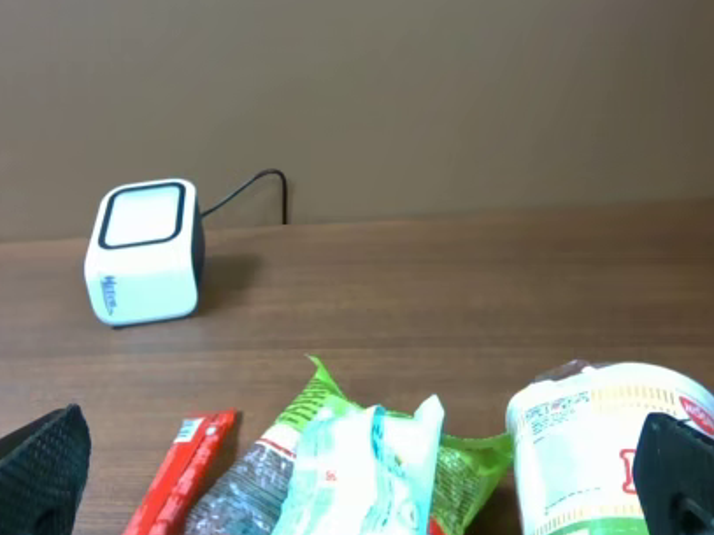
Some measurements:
Q: I need to point straight at the red stick packet. How much left/right, how much up/down?
A: The move is 3.8 in left and 6.7 in down.
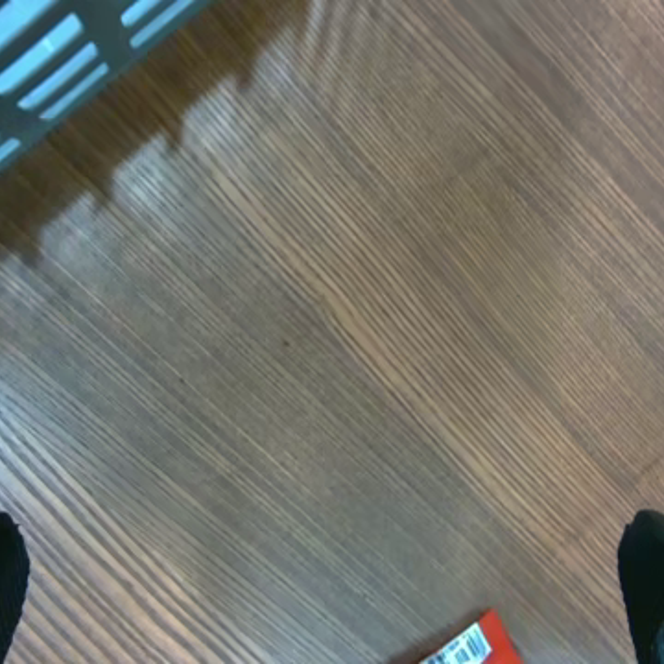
Q: I need to point straight at the red-orange packet. How much left/right, how much up/down?
A: The move is 2.8 in right and 6.8 in down.
